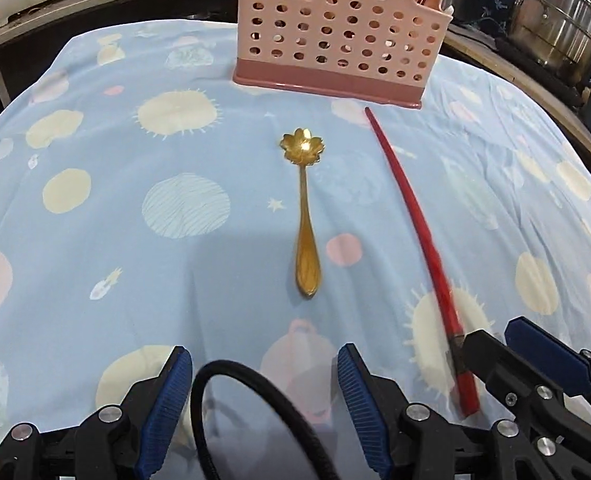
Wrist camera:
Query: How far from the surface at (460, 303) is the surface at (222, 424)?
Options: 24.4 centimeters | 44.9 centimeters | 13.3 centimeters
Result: 13.3 centimeters
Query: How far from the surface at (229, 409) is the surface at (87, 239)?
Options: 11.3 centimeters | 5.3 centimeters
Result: 11.3 centimeters
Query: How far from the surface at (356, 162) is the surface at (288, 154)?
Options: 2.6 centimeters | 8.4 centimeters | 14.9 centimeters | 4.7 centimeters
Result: 4.7 centimeters
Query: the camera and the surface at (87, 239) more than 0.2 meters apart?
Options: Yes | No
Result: No
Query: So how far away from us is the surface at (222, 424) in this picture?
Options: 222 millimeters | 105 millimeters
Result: 105 millimeters
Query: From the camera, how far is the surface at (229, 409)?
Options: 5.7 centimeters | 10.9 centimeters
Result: 10.9 centimeters
